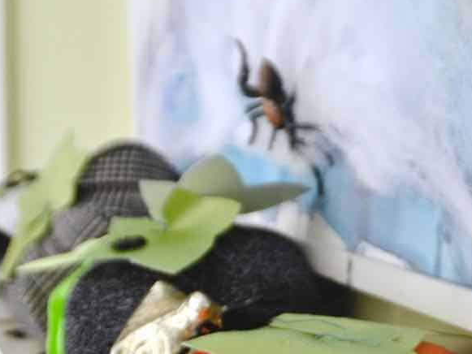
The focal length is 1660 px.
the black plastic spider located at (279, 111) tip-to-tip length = 13 cm
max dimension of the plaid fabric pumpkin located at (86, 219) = 16 cm
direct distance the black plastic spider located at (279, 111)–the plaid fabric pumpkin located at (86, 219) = 16 cm
